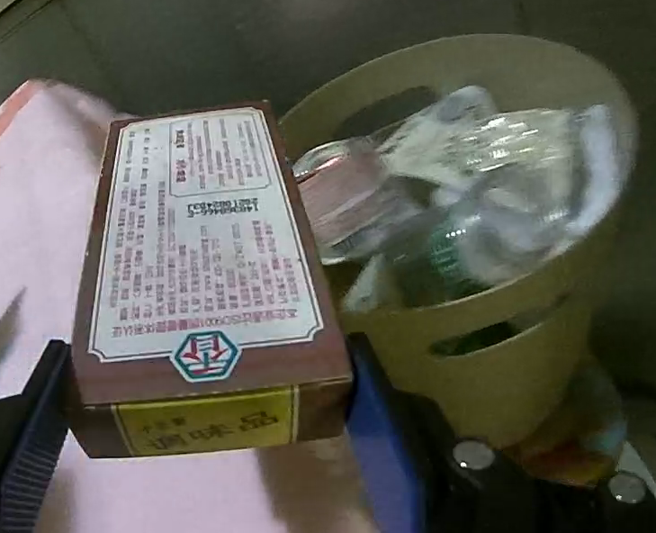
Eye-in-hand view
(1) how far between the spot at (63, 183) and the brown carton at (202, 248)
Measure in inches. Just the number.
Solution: 9.2
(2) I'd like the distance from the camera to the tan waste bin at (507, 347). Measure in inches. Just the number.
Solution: 9.0
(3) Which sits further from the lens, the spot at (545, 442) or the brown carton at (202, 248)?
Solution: spot at (545, 442)
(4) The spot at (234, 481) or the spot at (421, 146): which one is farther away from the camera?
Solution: spot at (421, 146)
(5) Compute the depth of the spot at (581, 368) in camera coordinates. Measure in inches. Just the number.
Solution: 14.6
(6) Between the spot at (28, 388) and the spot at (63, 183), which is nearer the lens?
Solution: spot at (28, 388)
